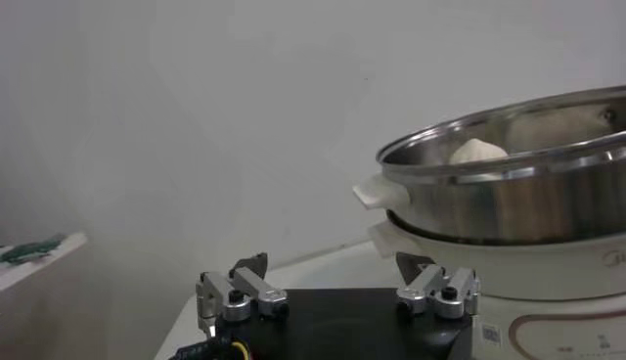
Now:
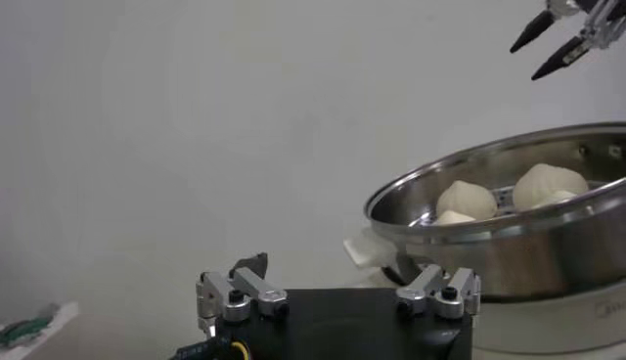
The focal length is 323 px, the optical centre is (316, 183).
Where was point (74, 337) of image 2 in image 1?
[84, 265]
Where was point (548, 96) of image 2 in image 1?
[578, 68]
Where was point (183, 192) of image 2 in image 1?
[194, 134]
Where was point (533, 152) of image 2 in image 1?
[555, 116]
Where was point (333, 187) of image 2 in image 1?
[344, 143]
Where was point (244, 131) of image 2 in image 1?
[259, 77]
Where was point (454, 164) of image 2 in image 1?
[472, 125]
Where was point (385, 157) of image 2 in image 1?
[400, 117]
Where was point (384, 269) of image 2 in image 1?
[390, 215]
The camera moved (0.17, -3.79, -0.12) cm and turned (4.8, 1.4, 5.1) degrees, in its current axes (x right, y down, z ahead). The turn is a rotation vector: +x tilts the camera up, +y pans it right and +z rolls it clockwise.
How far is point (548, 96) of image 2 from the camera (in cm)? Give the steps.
Match in image 1: (578, 68)
Lens distortion: small
With the camera's turn undone = (578, 68) rotated by (-4.8, -1.4, -5.1) degrees = (549, 78)
Disparity in y = 78 - 96 = -18 px
Pixels from centre = 78 - 183 = -105 px
Depth = (focal length * move down - pixels from centre * move ahead) / disparity = (323 * (-3.79) - (-105) * (-0.12)) / (-18) = (-1224.17 - 12.6) / (-18) = -1236.77 / (-18) = 68.7 cm
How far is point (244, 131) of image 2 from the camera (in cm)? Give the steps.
Match in image 1: (259, 77)
Lens distortion: small
With the camera's turn undone = (259, 77) rotated by (-4.8, -1.4, -5.1) degrees = (244, 111)
Disparity in y = 111 - 131 = -20 px
Pixels from centre = 111 - 183 = -72 px
Depth = (focal length * move down - pixels from centre * move ahead) / disparity = (323 * (-3.79) - (-72) * (-0.12)) / (-20) = (-1224.17 - 8.64) / (-20) = -1232.81 / (-20) = 61.6 cm
